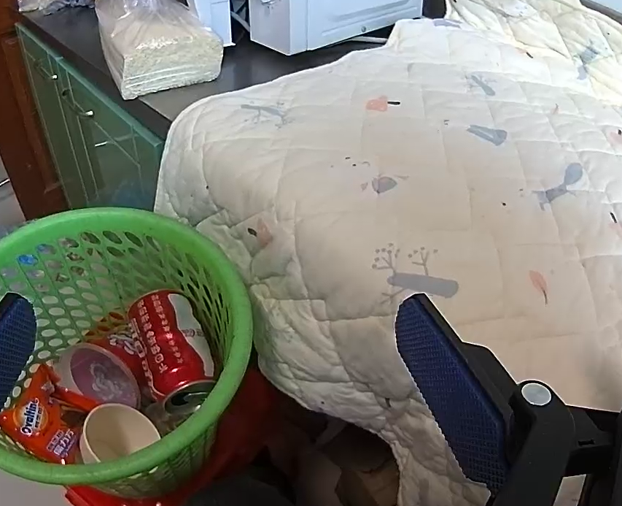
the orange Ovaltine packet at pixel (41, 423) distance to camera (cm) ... 32
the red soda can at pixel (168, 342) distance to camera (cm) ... 37
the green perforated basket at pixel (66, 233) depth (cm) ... 39
